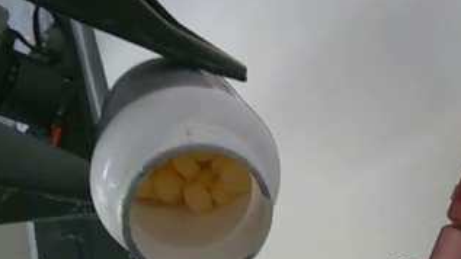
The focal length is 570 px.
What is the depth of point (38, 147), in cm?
18.8
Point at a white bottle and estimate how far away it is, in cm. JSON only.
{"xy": [167, 109], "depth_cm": 13.9}
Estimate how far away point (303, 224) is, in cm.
35.0
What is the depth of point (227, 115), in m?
0.139
